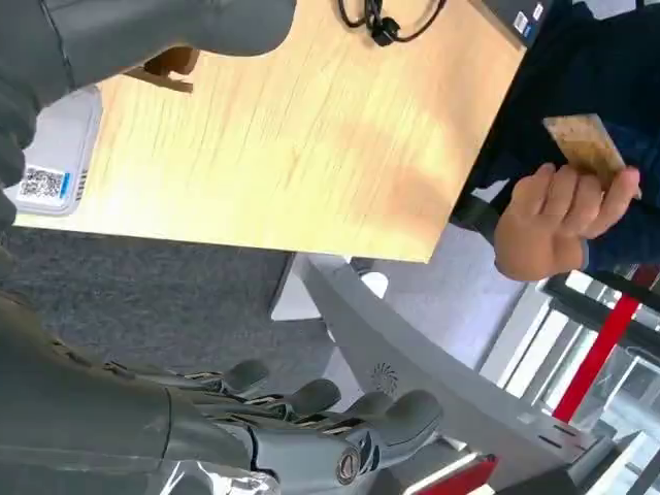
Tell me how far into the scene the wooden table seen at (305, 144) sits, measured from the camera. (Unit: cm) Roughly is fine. 41 centimetres
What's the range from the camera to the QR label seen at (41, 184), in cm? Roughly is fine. 26 centimetres
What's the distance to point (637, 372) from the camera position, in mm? 3009 millimetres
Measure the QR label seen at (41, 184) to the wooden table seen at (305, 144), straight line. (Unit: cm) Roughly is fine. 22 centimetres
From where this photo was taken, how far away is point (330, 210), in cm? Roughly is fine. 47 centimetres
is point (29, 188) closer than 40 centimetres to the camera yes
